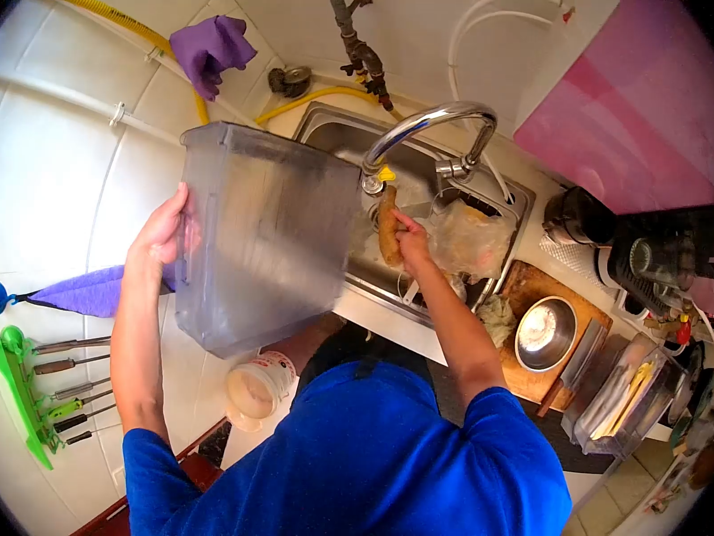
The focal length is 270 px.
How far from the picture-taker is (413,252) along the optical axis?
532 millimetres

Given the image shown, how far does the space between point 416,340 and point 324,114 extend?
651mm

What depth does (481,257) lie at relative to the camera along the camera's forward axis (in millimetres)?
544

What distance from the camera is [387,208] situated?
61.6 centimetres

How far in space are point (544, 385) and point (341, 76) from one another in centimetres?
103.6

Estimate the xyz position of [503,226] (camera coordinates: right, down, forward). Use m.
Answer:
(0.344, -0.095, 0.573)

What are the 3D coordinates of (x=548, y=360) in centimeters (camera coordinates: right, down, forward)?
(49.4, 23.9, 54.9)

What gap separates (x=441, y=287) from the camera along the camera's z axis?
0.472 m

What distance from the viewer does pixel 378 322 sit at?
67.0 cm

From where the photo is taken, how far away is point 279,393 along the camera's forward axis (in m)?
1.242

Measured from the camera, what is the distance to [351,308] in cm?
67.4

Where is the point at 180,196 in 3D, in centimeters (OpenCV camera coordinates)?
(-25.9, -10.5, 33.1)

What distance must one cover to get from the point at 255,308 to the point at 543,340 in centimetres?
71.5

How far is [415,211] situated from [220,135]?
2.416 ft

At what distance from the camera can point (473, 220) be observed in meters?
0.570

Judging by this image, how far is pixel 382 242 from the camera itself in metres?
0.583
